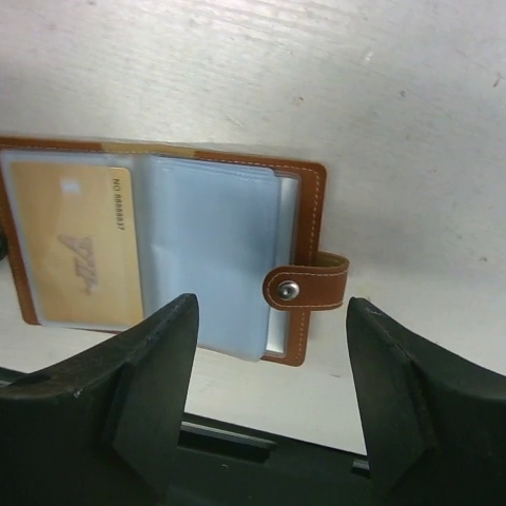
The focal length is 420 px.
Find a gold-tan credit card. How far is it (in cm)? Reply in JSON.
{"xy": [74, 210], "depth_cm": 19.7}
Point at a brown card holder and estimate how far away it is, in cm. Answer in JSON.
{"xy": [306, 287], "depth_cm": 17.7}
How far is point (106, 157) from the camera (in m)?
0.19
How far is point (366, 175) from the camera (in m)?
0.19
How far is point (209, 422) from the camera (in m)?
0.26
